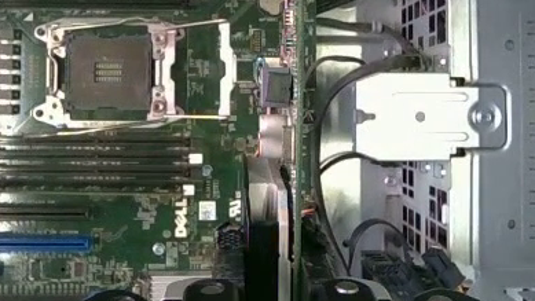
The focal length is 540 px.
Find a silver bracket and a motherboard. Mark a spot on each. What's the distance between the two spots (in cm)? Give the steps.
Silver bracket: at (418, 117), depth ~ 29.8 cm
Motherboard: at (73, 101), depth ~ 37.0 cm
Offset across the image ~ 21.3 cm
Depth offset = 37.0 - 29.8 = 7.2 cm
Distance = sqrt(offset across the image**2 + depth offset**2) = sqrt(21.3**2 + 7.2**2) = 22.5 cm
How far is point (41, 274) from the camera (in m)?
0.366
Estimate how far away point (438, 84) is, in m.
0.301
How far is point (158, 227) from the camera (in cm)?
37.0
